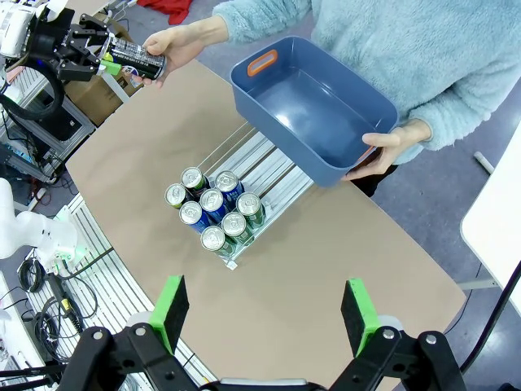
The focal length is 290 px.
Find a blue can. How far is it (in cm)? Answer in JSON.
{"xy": [192, 215], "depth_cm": 61.7}
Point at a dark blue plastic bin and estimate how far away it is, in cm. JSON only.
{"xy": [297, 94], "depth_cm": 59.7}
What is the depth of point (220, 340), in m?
0.670
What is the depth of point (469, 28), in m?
0.324
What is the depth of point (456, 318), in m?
1.396
